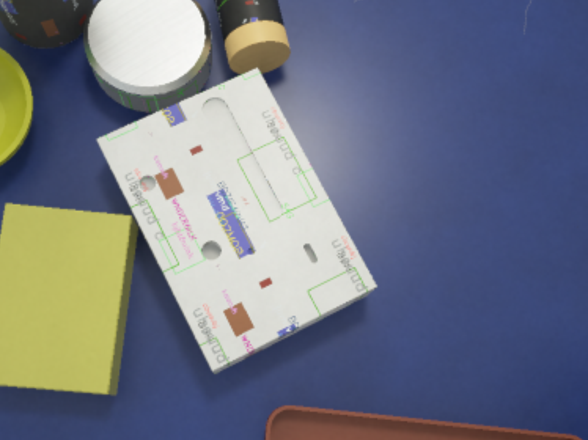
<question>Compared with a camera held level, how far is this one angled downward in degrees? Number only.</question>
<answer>73</answer>
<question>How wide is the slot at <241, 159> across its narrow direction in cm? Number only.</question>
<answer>1.7</answer>
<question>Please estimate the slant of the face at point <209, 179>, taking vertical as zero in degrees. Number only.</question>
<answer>90</answer>
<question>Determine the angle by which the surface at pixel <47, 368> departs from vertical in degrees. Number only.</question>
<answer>90</answer>
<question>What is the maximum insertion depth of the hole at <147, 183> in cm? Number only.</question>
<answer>0.5</answer>
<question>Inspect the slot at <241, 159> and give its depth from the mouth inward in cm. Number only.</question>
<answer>0.3</answer>
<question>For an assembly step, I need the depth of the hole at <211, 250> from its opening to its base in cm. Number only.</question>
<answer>0.9</answer>
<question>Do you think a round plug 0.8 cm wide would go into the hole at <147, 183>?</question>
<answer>Yes.</answer>
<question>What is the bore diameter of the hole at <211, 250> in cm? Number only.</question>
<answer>1.3</answer>
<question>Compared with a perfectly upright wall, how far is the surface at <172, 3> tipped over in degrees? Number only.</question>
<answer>90</answer>
